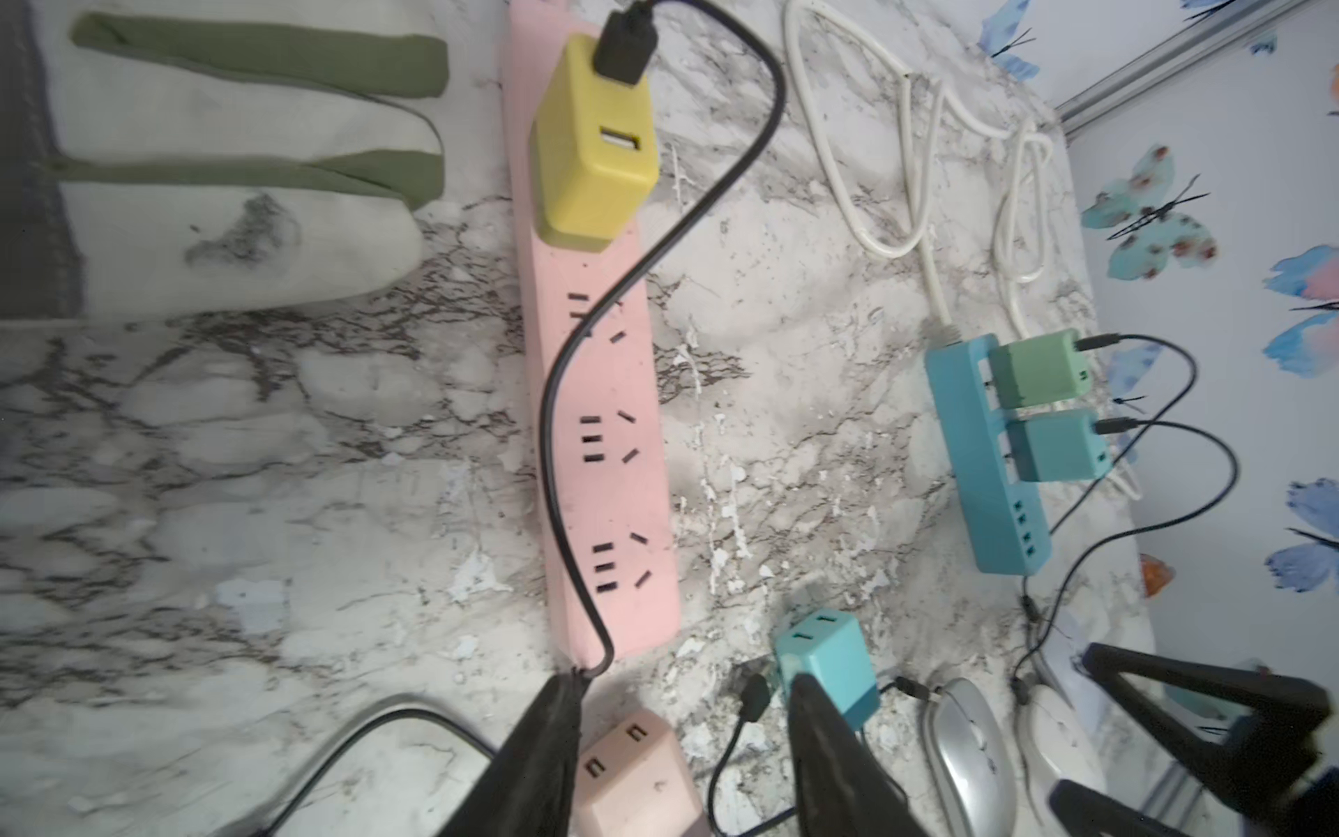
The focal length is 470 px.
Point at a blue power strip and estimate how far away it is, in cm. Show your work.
Pixel: (1001, 503)
Endpoints: (959, 343), (1019, 574)
Apparent span = sqrt((1019 - 959)^2 + (574 - 343)^2) = 239 px
Actual span ≈ 15.4 cm
Depth = focal length * actual span / apparent span = 470 * 15.4 / 239 = 30.3 cm
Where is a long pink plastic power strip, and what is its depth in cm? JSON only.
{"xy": [607, 428], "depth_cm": 16.8}
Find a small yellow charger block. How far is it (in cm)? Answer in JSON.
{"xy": [593, 132], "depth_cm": 12.9}
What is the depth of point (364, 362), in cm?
15.5
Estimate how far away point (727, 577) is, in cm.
22.0
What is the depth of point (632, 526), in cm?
16.9
